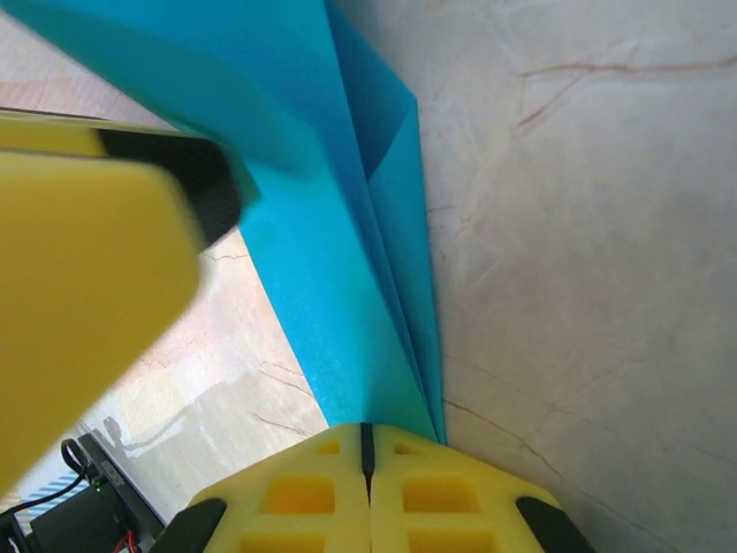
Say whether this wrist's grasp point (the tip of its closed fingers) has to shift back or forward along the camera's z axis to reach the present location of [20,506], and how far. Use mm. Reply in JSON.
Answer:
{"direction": "forward", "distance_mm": 288}

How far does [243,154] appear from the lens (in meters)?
0.079

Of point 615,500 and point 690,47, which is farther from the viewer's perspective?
point 615,500

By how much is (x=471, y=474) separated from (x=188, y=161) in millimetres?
69

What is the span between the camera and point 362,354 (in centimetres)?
8.2

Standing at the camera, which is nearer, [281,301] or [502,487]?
[502,487]

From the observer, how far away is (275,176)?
0.077 meters

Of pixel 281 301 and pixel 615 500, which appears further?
pixel 281 301

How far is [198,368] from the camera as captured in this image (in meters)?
0.156

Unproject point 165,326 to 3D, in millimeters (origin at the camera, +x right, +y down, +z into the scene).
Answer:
(-21, 5, 48)

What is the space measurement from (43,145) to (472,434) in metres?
0.085

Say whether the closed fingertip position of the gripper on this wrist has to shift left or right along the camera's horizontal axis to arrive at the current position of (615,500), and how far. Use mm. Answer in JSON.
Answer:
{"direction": "right", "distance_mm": 32}

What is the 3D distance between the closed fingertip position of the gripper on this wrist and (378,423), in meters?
0.008

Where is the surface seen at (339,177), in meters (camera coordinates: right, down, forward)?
(-0.004, -0.015, 0.067)

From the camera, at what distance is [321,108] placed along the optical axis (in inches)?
2.60

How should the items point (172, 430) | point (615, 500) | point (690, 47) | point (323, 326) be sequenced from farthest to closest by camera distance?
point (172, 430) > point (323, 326) > point (615, 500) > point (690, 47)

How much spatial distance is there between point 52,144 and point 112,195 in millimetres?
43

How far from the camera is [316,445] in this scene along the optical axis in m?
0.079

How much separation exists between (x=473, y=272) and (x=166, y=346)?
0.144 meters

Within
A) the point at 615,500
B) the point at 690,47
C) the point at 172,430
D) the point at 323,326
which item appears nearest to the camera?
the point at 690,47

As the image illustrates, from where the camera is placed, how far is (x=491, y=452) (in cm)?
7.3

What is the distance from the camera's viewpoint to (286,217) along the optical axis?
81 millimetres

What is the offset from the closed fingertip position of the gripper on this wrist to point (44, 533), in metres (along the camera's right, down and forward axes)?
(-0.252, 0.166, 0.260)

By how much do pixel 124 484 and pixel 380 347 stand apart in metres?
0.404

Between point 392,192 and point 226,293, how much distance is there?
7.1cm

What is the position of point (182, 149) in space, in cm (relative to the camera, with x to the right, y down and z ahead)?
(-3.1, -2.2, 7.7)

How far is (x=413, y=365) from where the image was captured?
74mm
